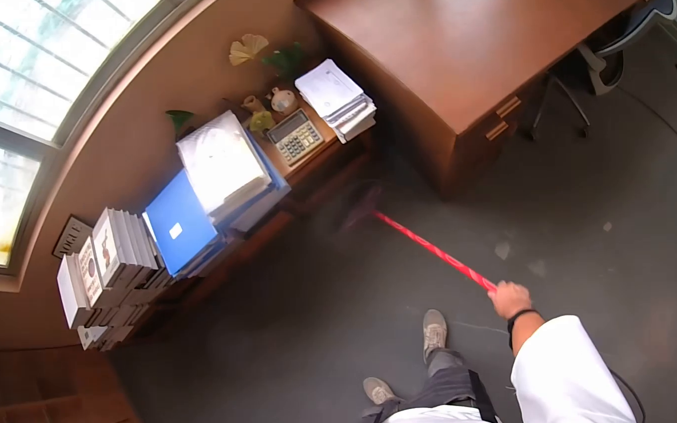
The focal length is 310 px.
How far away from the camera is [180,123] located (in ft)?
3.385

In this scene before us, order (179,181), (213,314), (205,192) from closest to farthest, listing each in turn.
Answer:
(205,192) → (179,181) → (213,314)

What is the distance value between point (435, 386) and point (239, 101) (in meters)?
1.165

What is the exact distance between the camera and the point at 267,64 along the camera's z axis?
3.395ft

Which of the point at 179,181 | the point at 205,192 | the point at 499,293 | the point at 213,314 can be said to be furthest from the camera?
the point at 213,314

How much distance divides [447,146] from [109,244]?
45.47 inches

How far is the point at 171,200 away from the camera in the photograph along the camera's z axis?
0.993 meters

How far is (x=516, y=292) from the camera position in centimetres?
60.4

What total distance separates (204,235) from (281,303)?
4.105 feet

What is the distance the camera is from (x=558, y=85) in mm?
1197

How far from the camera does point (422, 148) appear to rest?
3.441ft

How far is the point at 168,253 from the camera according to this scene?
0.951 meters

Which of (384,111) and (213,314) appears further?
(213,314)

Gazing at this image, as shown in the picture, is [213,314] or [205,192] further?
[213,314]

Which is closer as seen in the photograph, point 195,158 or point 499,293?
point 499,293

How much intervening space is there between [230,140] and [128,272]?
57.4 cm

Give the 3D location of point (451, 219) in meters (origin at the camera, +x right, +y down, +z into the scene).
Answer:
(0.542, 0.033, 1.399)

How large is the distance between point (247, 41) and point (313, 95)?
12.21 inches

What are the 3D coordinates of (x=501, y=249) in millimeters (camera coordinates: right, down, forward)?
(790, 172, 1321)

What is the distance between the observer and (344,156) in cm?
137.0

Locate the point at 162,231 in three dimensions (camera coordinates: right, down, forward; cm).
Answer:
(-63.9, 6.2, 97.5)

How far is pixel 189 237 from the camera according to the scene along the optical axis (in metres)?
0.952

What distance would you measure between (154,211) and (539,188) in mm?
1703
